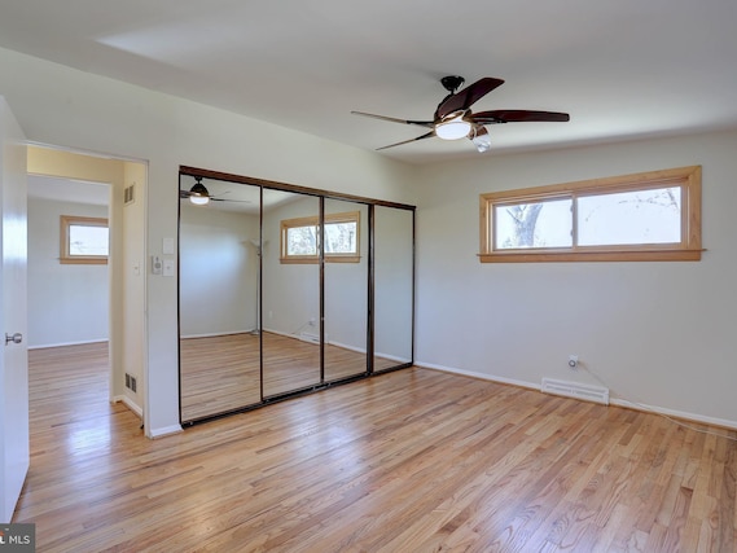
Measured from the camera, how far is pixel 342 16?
1.95 meters

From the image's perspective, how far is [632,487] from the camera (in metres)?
2.36

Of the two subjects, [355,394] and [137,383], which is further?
[355,394]

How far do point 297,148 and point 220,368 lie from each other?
6.91ft

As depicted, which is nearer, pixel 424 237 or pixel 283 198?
pixel 283 198

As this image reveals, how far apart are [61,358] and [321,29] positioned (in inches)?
224

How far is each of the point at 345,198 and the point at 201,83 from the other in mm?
1858

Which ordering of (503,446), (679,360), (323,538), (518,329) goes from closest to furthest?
(323,538) < (503,446) < (679,360) < (518,329)

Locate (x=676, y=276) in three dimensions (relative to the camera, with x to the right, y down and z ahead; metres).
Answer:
(2.62, 0.00, 3.50)

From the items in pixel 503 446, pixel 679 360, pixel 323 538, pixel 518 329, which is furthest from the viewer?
pixel 518 329

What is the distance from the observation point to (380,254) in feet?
15.7

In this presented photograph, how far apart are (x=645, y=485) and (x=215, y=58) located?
140 inches

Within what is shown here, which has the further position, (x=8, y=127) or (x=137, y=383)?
(x=137, y=383)

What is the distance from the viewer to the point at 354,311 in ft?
15.0

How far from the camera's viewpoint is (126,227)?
11.5ft

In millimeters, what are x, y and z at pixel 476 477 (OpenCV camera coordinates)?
(646, 1209, 2449)

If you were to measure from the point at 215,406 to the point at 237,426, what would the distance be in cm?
33

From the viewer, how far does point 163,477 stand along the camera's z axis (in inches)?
93.4

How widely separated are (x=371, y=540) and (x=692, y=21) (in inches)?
113

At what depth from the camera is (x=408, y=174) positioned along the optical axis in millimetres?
4956

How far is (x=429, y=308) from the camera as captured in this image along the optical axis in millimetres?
5018

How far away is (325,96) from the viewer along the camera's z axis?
2917 mm

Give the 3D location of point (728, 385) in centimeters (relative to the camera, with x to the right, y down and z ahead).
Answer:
(290, 87, 331)
